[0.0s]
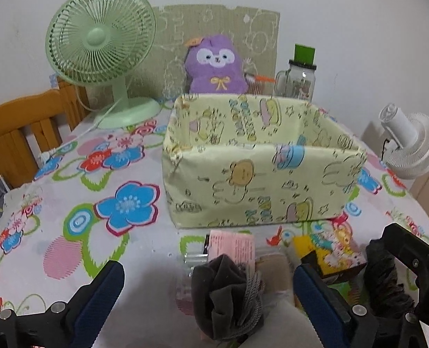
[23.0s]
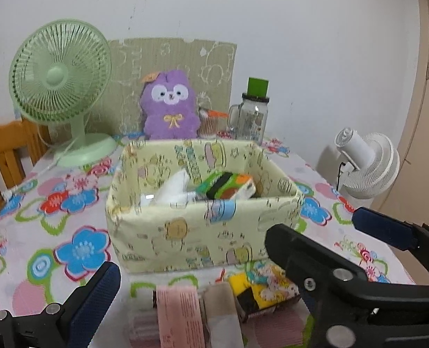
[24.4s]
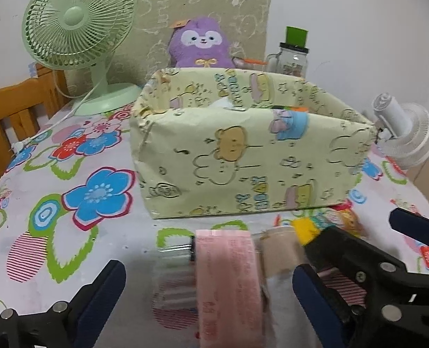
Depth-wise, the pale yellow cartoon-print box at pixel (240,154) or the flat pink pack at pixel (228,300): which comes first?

flat pink pack

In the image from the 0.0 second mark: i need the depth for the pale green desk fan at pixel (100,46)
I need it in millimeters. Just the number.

289

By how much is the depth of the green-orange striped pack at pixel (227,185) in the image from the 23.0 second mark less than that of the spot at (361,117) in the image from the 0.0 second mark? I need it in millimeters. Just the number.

398

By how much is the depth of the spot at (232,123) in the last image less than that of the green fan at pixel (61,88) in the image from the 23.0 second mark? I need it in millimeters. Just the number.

167

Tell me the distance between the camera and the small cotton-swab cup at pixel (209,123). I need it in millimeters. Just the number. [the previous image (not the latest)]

563

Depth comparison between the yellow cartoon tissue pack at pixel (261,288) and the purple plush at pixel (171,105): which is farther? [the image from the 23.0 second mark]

purple plush

